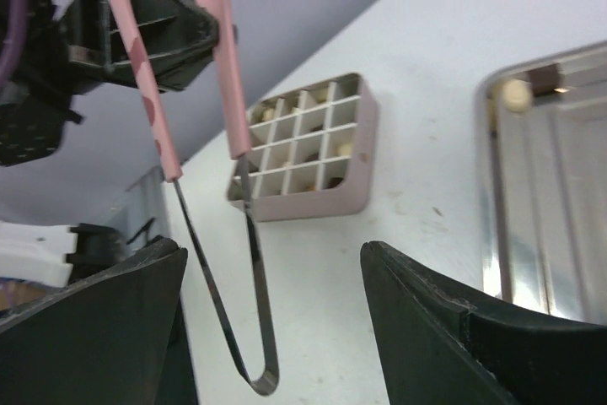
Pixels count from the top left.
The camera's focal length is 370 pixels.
How far is the metal tray at 558,155 displaced sideways from the gripper fingers in inches? Answer in JSON. Count right as positive.
Answer: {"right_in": 10.6}
gripper pushed 4 inches where it points... still short of the metal tray at 558,155? Answer in JSON.
Answer: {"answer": true}
